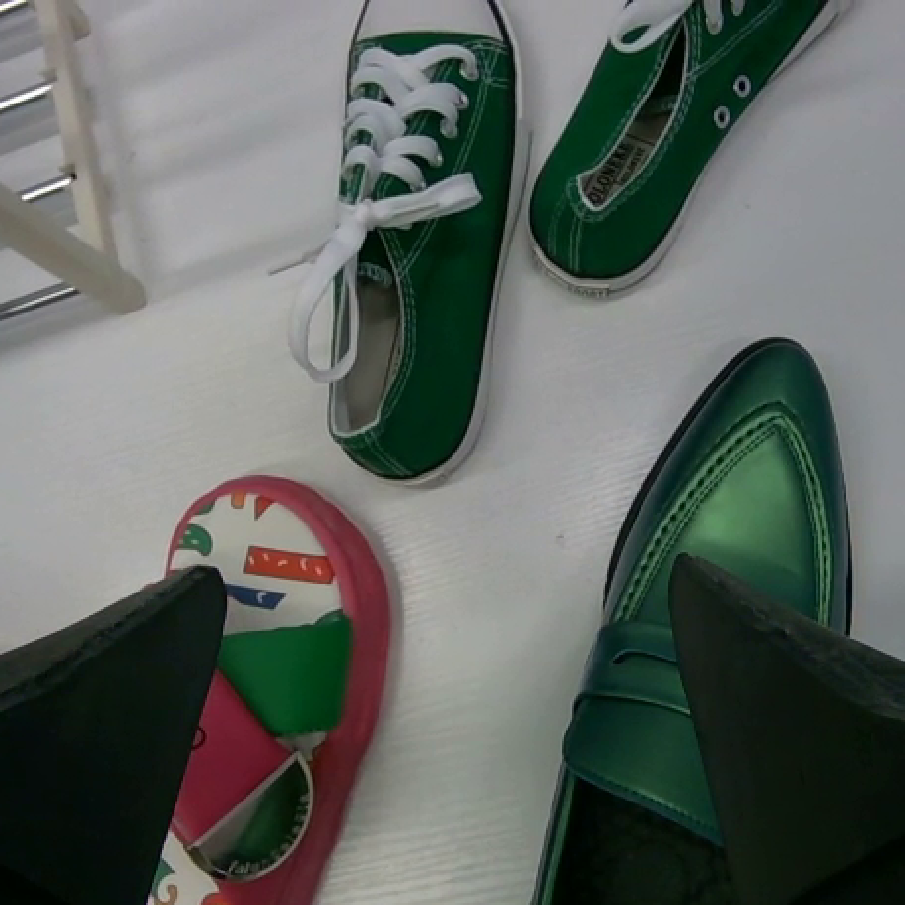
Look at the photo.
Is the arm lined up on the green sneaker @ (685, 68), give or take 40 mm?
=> No.
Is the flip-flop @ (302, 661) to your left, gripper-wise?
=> Yes.
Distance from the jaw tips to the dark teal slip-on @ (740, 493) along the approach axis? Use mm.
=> 105
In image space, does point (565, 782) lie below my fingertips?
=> Yes.
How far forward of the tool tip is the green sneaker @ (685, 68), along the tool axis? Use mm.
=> 241
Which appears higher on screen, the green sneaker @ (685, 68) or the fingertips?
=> The green sneaker @ (685, 68).
